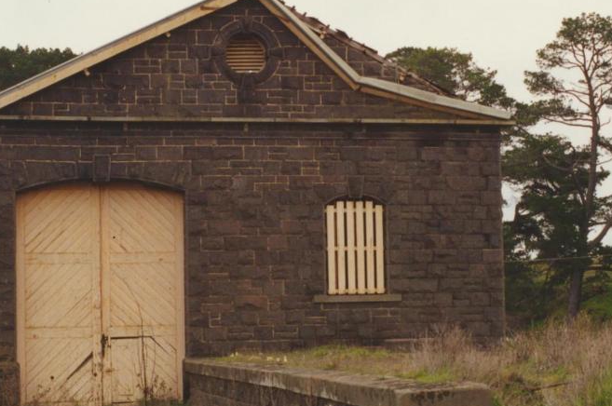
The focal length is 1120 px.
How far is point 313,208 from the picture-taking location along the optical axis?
17.6 m

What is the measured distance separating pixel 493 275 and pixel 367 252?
2.08 metres

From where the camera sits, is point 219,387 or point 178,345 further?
point 178,345

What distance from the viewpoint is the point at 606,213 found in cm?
3938

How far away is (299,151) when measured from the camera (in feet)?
58.0

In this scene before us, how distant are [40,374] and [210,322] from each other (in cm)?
273

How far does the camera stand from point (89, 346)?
17415 mm

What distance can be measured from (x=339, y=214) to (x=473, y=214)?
7.15 feet

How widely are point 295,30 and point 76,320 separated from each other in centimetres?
572

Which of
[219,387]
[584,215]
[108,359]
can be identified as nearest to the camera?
[219,387]

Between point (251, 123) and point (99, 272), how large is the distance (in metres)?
3.31

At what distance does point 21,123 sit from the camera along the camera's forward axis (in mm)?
17206

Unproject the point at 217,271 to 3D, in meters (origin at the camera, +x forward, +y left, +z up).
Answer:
(17.32, 1.37, -1.06)

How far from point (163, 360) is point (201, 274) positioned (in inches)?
61.0

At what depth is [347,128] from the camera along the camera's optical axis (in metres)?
17.7

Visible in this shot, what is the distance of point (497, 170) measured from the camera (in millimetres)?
18004

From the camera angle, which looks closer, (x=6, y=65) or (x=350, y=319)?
(x=350, y=319)

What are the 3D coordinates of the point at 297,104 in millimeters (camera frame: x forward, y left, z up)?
(17761, 130, 1552)

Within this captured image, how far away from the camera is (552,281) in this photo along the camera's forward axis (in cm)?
3769

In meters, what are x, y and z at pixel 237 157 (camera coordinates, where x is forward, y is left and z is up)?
(17.58, 1.08, 0.70)

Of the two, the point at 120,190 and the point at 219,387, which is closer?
the point at 219,387

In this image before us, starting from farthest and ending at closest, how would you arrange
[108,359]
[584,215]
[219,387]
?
[584,215] → [108,359] → [219,387]

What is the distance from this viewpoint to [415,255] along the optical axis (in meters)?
17.7
